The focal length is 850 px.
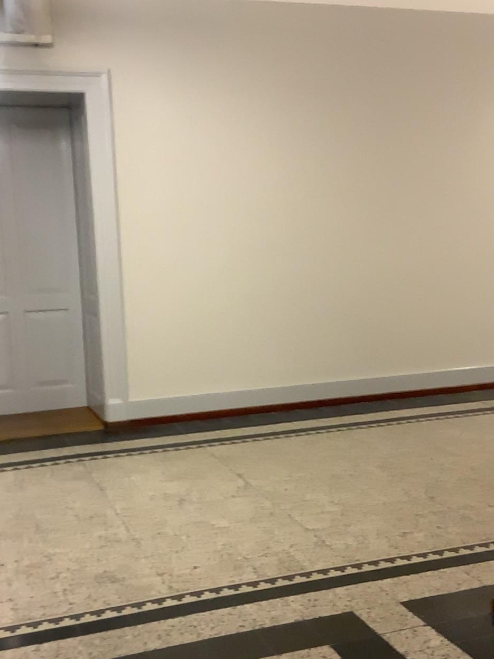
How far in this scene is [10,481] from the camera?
190 inches

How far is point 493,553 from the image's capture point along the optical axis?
3755 mm

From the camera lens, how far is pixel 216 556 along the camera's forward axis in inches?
147

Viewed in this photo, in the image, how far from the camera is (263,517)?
4204 millimetres

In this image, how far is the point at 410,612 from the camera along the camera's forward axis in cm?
318

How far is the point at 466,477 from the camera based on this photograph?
15.8 feet

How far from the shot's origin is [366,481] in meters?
4.74

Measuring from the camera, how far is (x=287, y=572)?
11.6ft

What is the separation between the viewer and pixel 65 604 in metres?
3.27
